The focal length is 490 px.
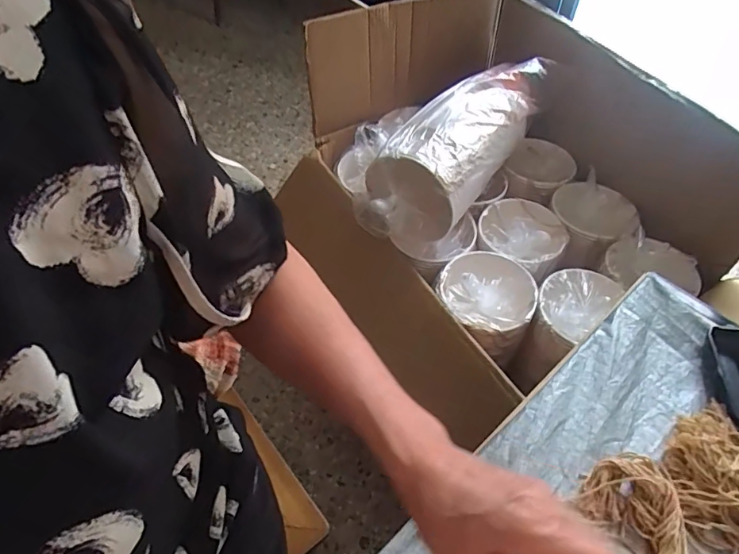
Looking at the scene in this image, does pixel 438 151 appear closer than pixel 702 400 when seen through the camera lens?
No

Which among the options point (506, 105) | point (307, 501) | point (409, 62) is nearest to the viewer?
point (307, 501)

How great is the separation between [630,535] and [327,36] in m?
0.843

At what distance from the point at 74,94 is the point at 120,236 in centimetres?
5.7

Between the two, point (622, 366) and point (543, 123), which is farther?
point (543, 123)

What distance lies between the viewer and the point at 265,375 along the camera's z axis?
1.160 metres

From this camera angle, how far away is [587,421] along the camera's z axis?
0.454 meters

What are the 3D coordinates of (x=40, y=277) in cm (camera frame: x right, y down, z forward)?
(-12.5, 0.0, 20.2)

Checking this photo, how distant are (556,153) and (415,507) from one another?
0.910 meters

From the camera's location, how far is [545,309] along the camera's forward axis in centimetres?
78.5

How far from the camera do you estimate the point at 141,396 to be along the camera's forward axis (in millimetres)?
262

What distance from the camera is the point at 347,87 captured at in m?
0.957

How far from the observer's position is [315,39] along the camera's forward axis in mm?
868

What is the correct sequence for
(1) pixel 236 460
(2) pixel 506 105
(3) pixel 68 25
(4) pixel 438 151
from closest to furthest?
(3) pixel 68 25
(1) pixel 236 460
(4) pixel 438 151
(2) pixel 506 105

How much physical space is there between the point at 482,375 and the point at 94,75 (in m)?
0.636

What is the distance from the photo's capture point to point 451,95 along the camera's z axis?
2.768ft

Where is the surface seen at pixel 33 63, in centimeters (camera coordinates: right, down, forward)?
(-11.7, -7.6, 18.6)

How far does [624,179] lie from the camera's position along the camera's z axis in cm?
98.2

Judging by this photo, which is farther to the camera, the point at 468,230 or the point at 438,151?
the point at 468,230

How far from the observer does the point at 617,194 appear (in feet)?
3.247

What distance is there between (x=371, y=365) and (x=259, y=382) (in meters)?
0.833

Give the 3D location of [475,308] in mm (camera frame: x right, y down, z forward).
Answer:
(172, 50, 778)

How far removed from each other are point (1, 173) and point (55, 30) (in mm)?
57
